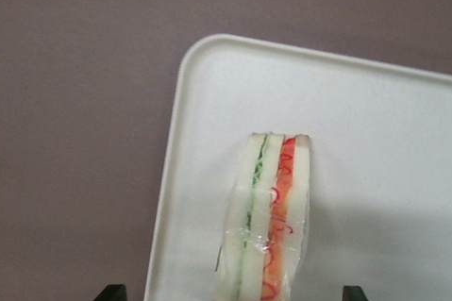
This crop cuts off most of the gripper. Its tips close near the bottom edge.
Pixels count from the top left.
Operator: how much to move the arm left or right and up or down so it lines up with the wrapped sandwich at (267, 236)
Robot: Needs 1.4 cm to the right and 0.3 cm up to point at the wrapped sandwich at (267, 236).
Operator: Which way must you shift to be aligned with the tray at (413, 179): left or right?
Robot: That's right.
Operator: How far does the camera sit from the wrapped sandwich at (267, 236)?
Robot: About 22.8 cm.
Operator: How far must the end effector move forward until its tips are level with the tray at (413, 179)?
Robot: Looks like 13.1 cm.
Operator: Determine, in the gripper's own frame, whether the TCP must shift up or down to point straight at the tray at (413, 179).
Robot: In the gripper's own frame, pointing straight at the tray at (413, 179) requires the gripper to move up.
